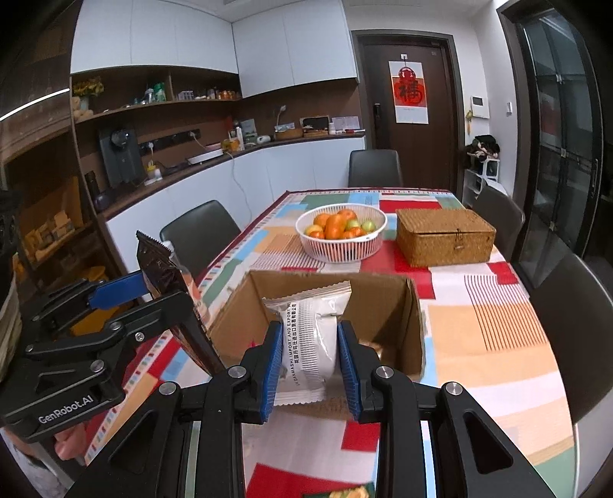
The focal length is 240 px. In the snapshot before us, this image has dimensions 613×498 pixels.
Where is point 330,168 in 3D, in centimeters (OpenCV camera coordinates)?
(17.5, -80.7, 188.8)

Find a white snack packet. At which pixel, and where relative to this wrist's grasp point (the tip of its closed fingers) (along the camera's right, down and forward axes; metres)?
(310,333), offset (-0.001, -0.003, -0.019)

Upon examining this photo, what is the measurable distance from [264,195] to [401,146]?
142.7 cm

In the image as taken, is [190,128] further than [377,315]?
Yes

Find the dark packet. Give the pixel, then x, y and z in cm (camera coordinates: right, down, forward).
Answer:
(169, 291), at (-8.4, 1.6, 12.2)

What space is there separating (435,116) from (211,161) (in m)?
2.059

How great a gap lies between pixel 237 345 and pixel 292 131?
2.035 meters

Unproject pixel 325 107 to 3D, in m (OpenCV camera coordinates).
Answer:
(0.137, -1.440, 1.823)

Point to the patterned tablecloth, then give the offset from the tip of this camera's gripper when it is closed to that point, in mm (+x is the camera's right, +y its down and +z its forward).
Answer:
(479,326), offset (320, 81, 224)

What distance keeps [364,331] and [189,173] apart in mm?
1258

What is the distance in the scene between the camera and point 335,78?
1432mm

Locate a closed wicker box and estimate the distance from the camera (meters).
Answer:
[444, 238], 0.483 meters

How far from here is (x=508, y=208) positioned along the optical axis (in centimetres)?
56.2

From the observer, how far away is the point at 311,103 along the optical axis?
1.830 meters

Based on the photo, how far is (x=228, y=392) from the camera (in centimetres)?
6.6

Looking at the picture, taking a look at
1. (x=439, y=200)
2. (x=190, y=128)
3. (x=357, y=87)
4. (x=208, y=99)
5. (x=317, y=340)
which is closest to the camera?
(x=317, y=340)

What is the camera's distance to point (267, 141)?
197.9cm

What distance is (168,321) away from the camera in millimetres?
108

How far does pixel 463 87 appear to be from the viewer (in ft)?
4.422

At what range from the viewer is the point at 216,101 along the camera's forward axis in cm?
154.8

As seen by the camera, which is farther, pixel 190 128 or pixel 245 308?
pixel 190 128
